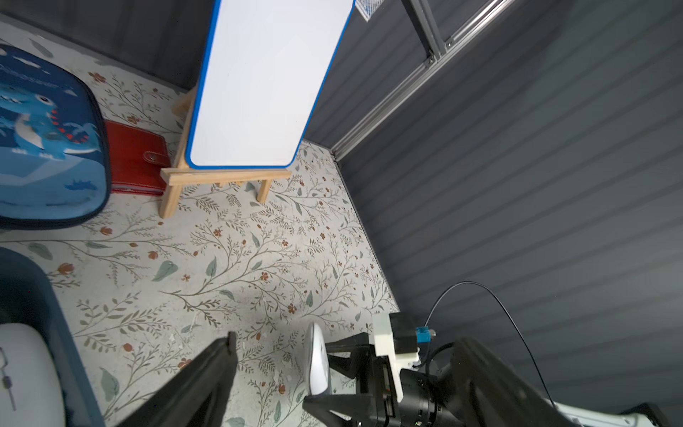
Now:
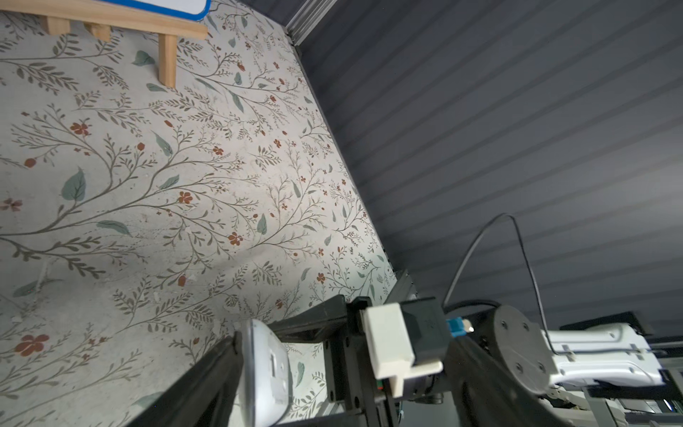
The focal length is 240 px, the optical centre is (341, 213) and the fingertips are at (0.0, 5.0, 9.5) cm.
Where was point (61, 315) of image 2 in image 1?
[198, 348]
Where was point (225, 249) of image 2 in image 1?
[285, 315]
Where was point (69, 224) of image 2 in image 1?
[207, 291]
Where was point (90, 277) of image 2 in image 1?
[213, 326]
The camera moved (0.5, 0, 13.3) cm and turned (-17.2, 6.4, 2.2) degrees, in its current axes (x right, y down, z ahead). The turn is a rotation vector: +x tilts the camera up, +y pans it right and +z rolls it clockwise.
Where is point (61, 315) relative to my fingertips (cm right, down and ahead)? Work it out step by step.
Match in image 1: (198, 348)
Lens distortion: small
With the camera's turn undone = (198, 348) rotated by (17.2, -6.4, -2.2) degrees = (183, 276)
Parallax in x = 183 - 61 = 122 px
Pixels from centre = 183 - 341 = -158 px
Depth = (focal length * move right - pixels from centre * move ahead) / parallax = (240 * 0.5 - (-158) * 13.3) / 122 = (120 - (-2101.4)) / 122 = 2221.4 / 122 = 18.2 cm
Right of the camera: about -21.4 cm
Down from the camera: about 7.3 cm
Offset = (right, down, depth) - fingertips = (-21.4, 7.3, 18.2) - (0.0, 5.0, 9.5) = (-21.4, 2.3, 8.7) cm
If I closed now, would that point be between the fingertips? no
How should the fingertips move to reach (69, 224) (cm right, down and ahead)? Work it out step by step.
Match in image 1: (207, 291)
Lens distortion: small
With the camera's turn undone = (207, 291) rotated by (17.2, -6.4, -2.2) degrees = (180, 225)
Parallax in x = 180 - 69 = 111 px
Pixels from centre = 180 - 341 = -161 px
Depth = (focal length * move right - pixels from centre * move ahead) / parallax = (240 * 0.5 - (-161) * 13.3) / 111 = (120 - (-2141.3)) / 111 = 2261.3 / 111 = 20.4 cm
Right of the camera = (x - centre x) * depth / focal length = (69 - 341) * 20.4 / 240 = -23.1 cm
Down from the camera = (y - centre y) * depth / focal length = (224 - 213) * 20.4 / 240 = 0.9 cm
Offset = (right, down, depth) - fingertips = (-23.1, 0.9, 20.4) - (0.0, 5.0, 9.5) = (-23.1, -4.1, 10.9) cm
If I closed now, would that point be between the fingertips? no
